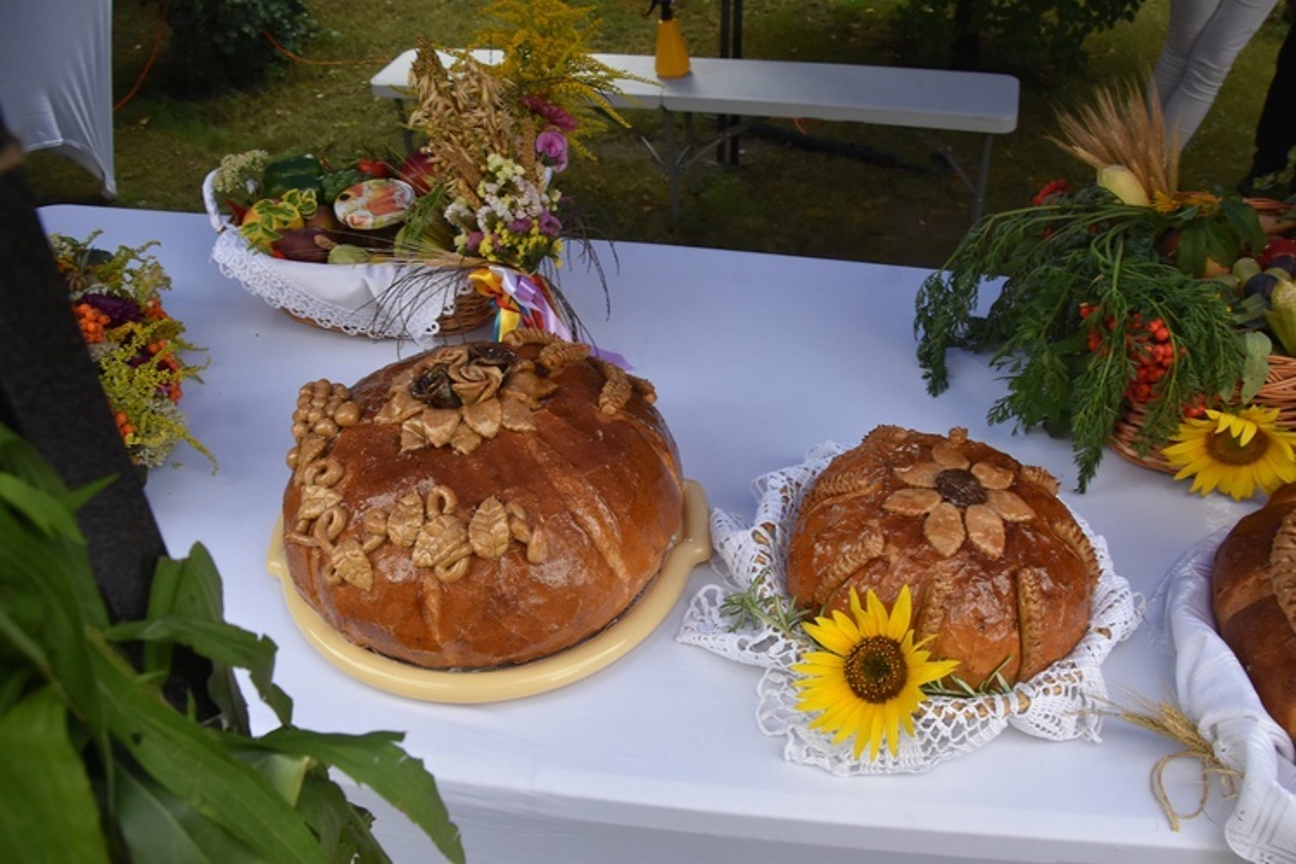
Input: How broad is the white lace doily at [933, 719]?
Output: 0.36 meters.
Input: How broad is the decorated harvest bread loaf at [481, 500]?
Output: 0.35 meters.
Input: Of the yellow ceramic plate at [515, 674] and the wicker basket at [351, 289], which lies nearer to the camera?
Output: The yellow ceramic plate.
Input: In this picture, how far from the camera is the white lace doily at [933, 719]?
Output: 1.20 meters.
